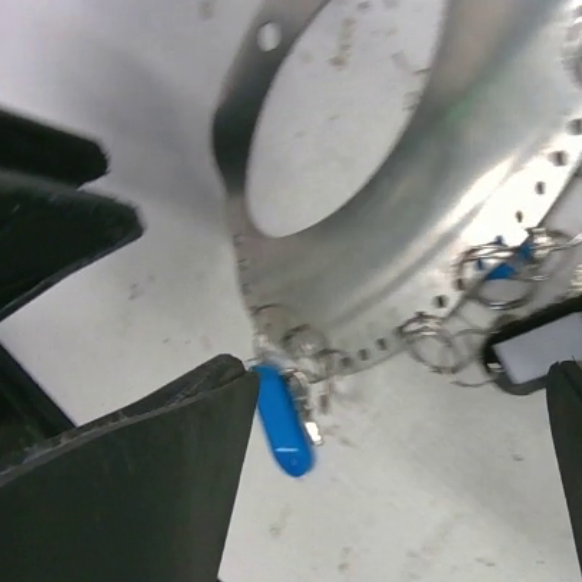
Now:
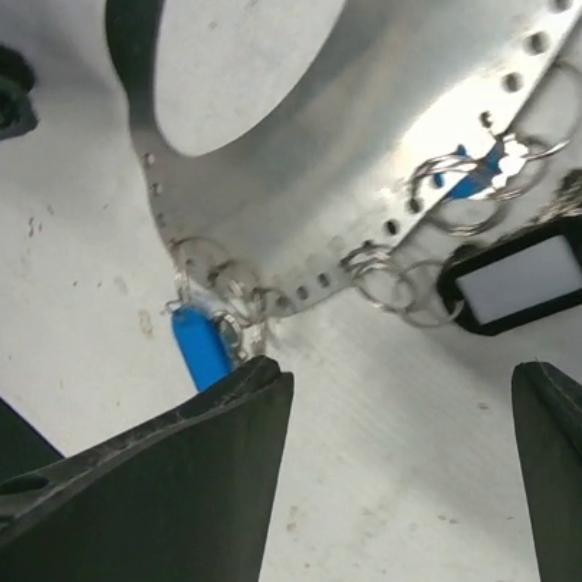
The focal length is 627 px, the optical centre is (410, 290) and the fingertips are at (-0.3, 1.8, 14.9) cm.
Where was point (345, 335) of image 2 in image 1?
[398, 392]
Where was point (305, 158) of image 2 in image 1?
[370, 242]
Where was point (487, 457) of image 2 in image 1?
[521, 505]
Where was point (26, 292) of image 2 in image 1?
[123, 348]
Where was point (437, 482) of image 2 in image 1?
[476, 526]
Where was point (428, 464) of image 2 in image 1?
[469, 510]
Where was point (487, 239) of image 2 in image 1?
[521, 313]
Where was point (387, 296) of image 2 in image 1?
[435, 359]
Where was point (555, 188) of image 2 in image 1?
[577, 273]
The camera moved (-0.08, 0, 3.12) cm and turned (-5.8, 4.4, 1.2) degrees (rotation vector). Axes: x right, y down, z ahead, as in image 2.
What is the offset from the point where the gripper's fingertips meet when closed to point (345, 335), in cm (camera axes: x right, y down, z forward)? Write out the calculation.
Match in image 1: (398, 392)
Lens distortion: small
Without the rotation = (398, 392) rotated by (5.8, -4.4, -1.2) degrees = (352, 329)
Shift in x = 352 - 345 = 7 px, too small to triangulate
Depth ≈ 19.0 cm
Right of the camera = (x - centre x) × depth / focal length = (345 - 410) × 19.0 / 627 = -2.0 cm
Down from the camera = (y - centre y) × depth / focal length = (335 - 290) × 19.0 / 627 = 1.4 cm
Offset = (right, down, depth) - fingertips = (-2.0, 1.4, 19.0) - (-0.3, 1.8, 14.9) = (-1.7, -0.4, 4.1) cm
Between the fingers? no
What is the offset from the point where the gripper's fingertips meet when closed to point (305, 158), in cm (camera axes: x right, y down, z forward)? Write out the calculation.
Match in image 1: (370, 242)
Lens distortion: small
Without the rotation = (370, 242) rotated by (5.8, -4.4, -1.2) degrees = (319, 178)
Shift in y = 178 - 158 = 20 px
Pixels from centre = 178 - 290 = -112 px
Depth = (focal length × move down - pixels from centre × move ahead) / shift = (627 × 0 - (-112) × 3.12) / 20 = (0 - (-349.44)) / 20 = 349.44 / 20 = 17.5 cm
Right of the camera = (x - centre x) × depth / focal length = (305 - 410) × 17.5 / 627 = -2.9 cm
Down from the camera = (y - centre y) × depth / focal length = (158 - 290) × 17.5 / 627 = -3.7 cm
Offset = (right, down, depth) - fingertips = (-2.9, -3.7, 17.5) - (-0.3, 1.8, 14.9) = (-2.6, -5.5, 2.6) cm
Between the fingers? no
